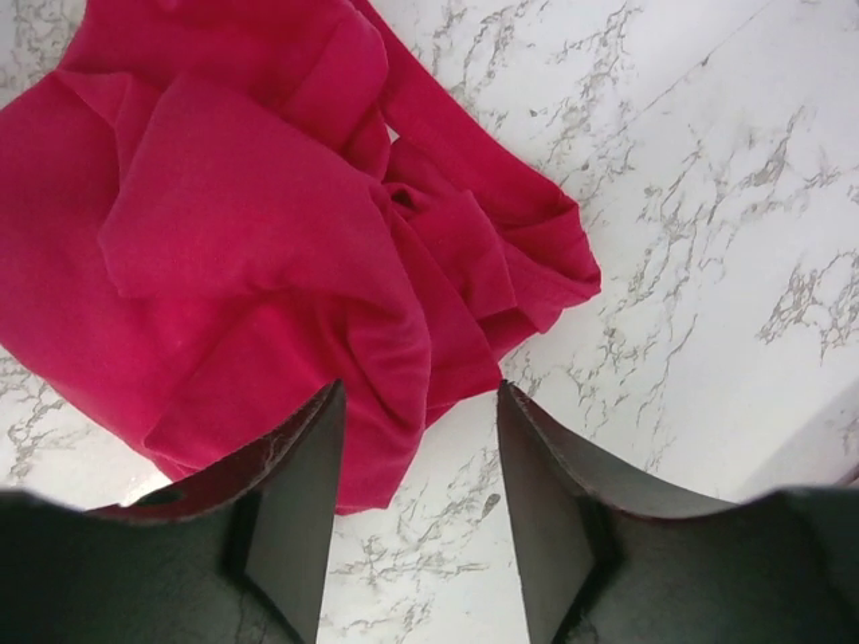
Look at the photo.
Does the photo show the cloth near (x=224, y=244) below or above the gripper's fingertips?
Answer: above
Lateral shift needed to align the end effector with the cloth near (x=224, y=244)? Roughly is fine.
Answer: 6 cm left
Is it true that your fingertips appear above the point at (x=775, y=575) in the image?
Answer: yes
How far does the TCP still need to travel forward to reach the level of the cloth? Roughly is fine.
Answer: 4 cm
